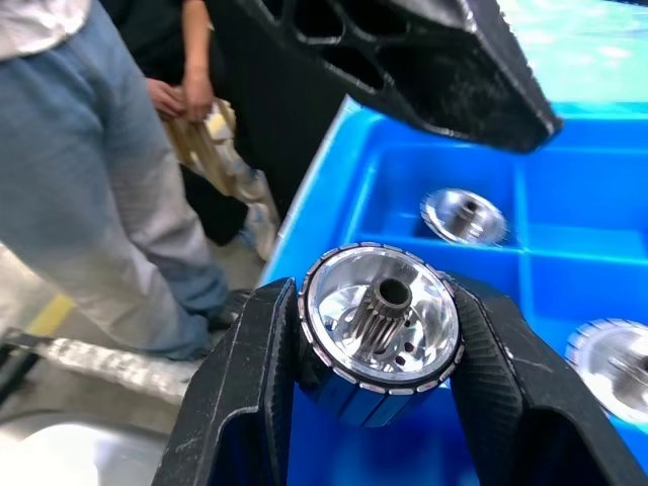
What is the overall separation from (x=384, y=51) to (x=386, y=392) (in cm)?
5.9

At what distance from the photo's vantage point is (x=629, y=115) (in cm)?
13.8

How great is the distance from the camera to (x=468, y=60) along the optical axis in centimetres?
6.2

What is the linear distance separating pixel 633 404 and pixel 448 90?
0.342ft

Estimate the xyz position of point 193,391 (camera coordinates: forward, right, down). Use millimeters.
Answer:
(63, -20, 23)

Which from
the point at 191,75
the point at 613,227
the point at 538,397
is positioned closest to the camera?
the point at 538,397

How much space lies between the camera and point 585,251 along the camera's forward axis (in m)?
0.155

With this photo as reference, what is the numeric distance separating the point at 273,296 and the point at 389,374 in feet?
0.094

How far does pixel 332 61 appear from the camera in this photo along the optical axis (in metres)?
0.071

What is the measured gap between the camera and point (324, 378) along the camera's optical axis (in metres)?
0.076

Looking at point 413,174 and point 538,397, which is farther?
point 413,174

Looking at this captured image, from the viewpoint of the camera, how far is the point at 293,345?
0.277ft

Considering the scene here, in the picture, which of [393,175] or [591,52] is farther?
[591,52]

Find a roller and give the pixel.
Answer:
(380,329)

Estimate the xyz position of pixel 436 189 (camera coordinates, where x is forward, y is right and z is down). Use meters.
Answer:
(0.169, 0.050, -0.023)

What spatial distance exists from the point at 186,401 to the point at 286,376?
0.020 metres

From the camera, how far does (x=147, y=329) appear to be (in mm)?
777

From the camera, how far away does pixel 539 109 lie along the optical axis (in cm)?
6.6
